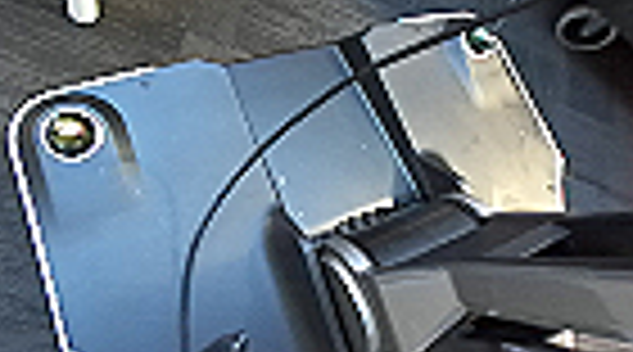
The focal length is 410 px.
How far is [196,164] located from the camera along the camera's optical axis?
407mm

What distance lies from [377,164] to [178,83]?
252 mm

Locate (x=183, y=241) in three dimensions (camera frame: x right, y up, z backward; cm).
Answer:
(-12.8, -6.3, -38.1)

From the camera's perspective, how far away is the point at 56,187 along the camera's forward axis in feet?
1.15

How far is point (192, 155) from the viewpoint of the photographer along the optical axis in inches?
16.07

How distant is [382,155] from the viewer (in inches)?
20.38

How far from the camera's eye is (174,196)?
0.39m

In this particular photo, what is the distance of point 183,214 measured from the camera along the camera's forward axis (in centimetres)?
38.8

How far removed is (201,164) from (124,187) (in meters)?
0.08

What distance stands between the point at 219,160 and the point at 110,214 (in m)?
0.12

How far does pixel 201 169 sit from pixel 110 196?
0.289 ft

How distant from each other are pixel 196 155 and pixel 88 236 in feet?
0.41

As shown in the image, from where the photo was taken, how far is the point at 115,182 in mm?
370

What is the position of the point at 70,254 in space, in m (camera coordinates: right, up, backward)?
(-0.215, -0.069, -0.342)

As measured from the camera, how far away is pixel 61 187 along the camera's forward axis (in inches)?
13.83

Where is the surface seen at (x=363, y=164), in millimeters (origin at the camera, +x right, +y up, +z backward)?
(58, 14, -501)

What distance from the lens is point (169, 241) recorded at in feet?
1.24
